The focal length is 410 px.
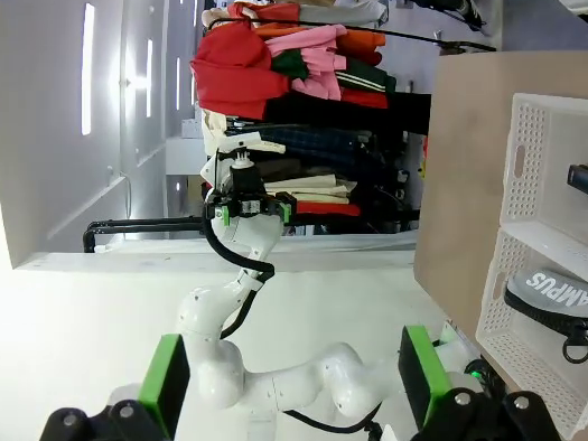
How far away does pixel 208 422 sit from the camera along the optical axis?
2196 millimetres

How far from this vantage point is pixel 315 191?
2.02 metres

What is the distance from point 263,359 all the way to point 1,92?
77.83 inches

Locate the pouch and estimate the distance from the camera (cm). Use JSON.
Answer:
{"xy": [556, 294], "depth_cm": 49.6}

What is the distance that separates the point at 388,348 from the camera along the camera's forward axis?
7.107ft

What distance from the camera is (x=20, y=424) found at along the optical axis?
2187 millimetres

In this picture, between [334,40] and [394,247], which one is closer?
[334,40]

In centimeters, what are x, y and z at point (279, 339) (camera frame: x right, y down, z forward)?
(-7.4, 61.6, 204.5)

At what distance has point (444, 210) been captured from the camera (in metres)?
0.92

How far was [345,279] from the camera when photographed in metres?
1.99

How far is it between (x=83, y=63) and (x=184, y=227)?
1.71 metres

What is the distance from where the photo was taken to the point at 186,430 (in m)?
2.21

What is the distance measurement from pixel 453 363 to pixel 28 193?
2.29m

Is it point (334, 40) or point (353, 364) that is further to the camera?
point (334, 40)

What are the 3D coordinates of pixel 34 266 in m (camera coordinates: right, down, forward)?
(-1.396, 0.249, 1.872)

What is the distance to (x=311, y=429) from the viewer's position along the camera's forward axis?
89.60 inches

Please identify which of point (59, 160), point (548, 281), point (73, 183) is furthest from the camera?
point (73, 183)

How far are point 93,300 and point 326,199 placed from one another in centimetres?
130.8
